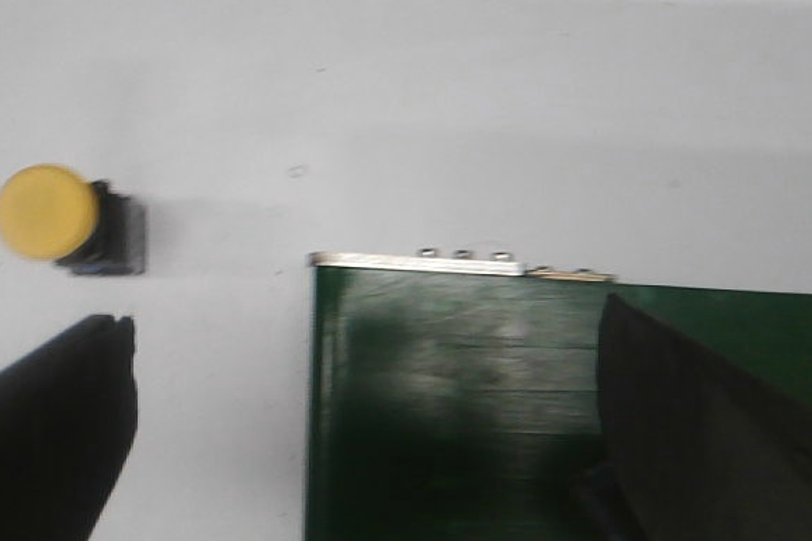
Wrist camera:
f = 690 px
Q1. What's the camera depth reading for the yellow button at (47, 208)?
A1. About 26.1 cm.

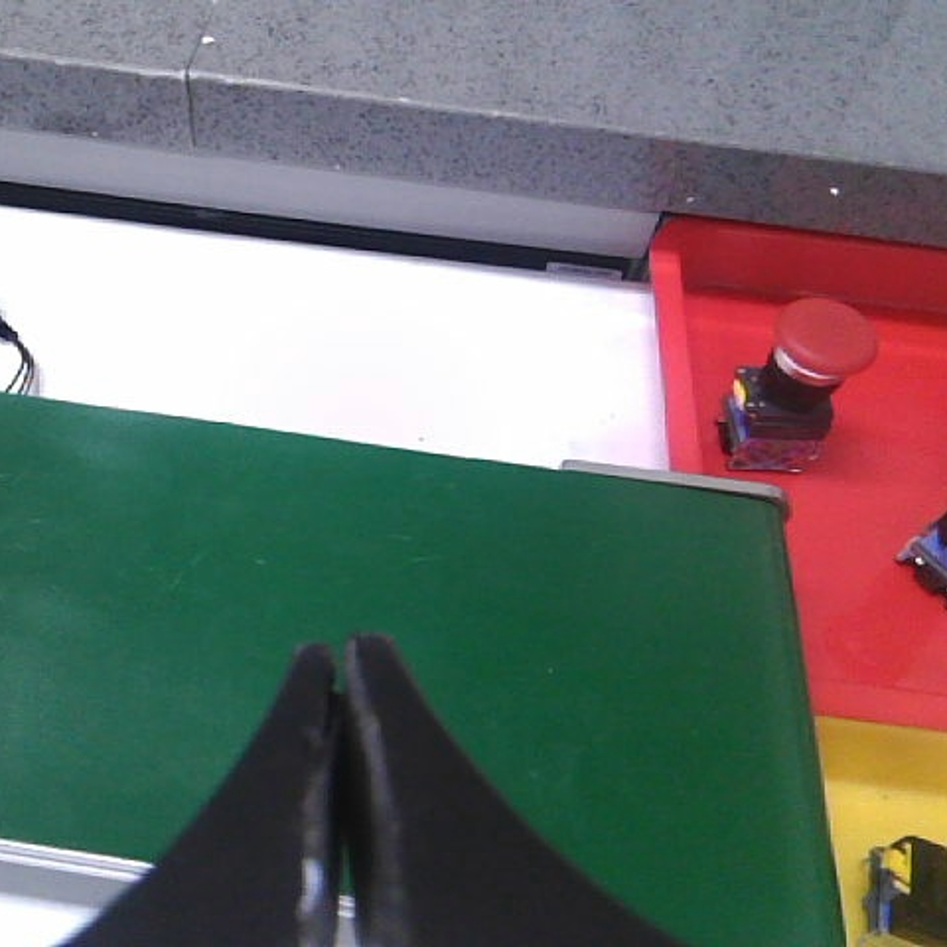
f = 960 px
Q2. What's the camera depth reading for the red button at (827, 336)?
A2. About 36.2 cm.

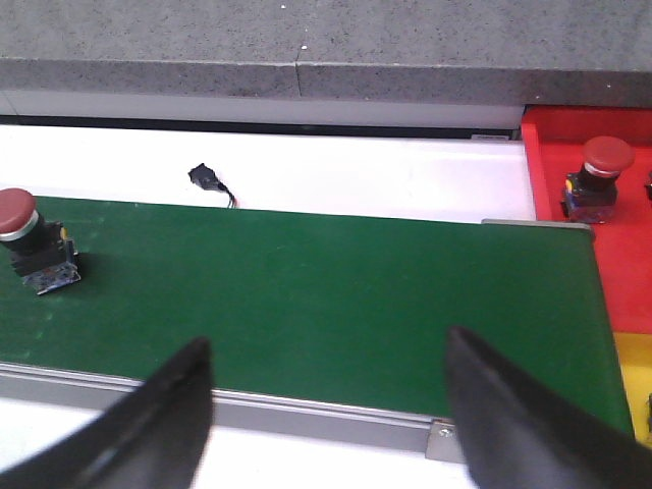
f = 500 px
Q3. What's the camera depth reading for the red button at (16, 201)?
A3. About 32.3 cm.

